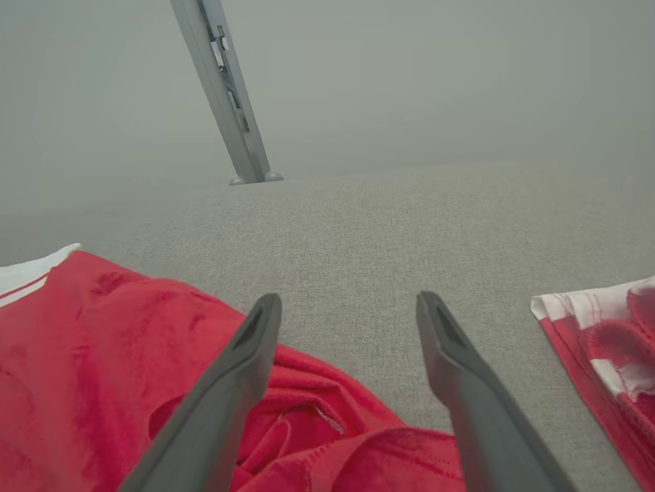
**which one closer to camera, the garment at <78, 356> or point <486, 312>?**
The garment at <78, 356>.

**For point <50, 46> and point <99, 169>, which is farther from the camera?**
Point <99, 169>.

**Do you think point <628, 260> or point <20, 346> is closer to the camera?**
Point <20, 346>.

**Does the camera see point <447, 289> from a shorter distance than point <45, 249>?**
Yep.

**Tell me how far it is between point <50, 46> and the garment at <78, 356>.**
67.8 centimetres.

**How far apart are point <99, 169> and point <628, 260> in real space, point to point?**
91.5 centimetres.

